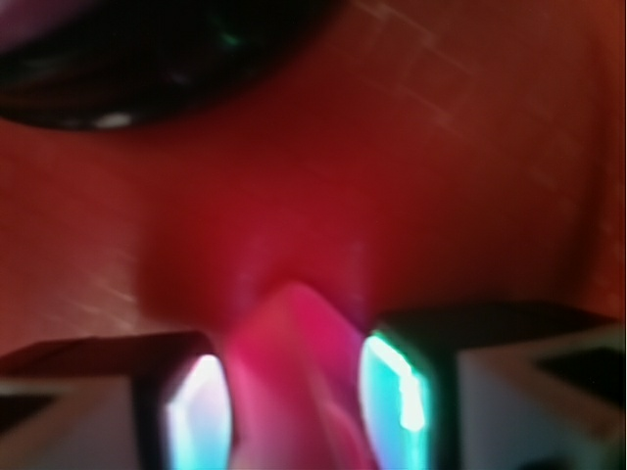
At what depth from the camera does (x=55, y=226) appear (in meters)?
0.070

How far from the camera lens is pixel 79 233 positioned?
0.070 m

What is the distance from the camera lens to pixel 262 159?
6.7 centimetres

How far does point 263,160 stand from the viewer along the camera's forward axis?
6.7cm

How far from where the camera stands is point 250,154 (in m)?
0.067

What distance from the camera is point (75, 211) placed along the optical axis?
0.227 ft

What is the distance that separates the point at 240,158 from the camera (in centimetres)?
6.7

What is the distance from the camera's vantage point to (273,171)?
0.222 ft

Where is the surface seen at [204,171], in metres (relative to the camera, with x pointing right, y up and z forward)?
(-0.020, 0.014, 0.068)

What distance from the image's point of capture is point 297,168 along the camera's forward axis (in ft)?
0.221
